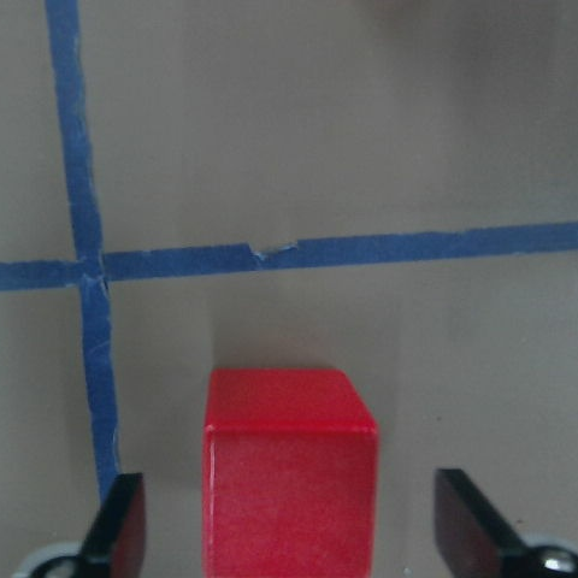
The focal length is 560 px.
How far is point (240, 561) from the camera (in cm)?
16.1
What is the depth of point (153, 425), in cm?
20.2
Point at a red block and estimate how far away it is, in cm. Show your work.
Position in the image: (292, 434)
Edge pixels: (204, 473), (376, 473)
Apparent size = 376 − 204 = 172 px
Physical size ≈ 4.9 cm
Depth = focal length × physical size ÷ apparent size = 560 × 4.9 ÷ 172 = 16.0 cm
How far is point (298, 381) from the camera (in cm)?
18.8
